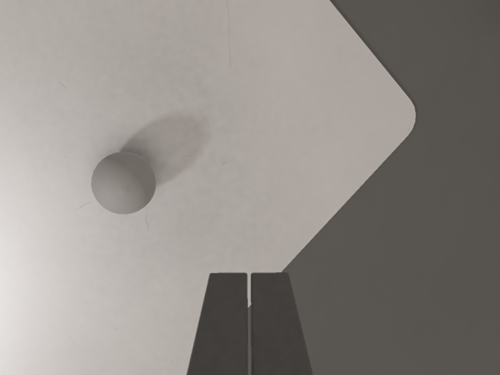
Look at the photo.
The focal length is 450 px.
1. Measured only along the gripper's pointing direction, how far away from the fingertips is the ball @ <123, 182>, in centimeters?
Estimated 6.7 centimeters.
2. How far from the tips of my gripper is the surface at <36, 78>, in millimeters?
approx 132 millimeters
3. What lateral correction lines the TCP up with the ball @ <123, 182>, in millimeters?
Probably 49 millimeters to the left.
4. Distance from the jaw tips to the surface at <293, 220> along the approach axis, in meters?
0.106 meters more.
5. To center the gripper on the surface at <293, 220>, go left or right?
Right, I think.
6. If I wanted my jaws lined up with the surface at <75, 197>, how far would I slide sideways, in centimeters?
7.6 centimeters to the left to line up with the surface at <75, 197>.
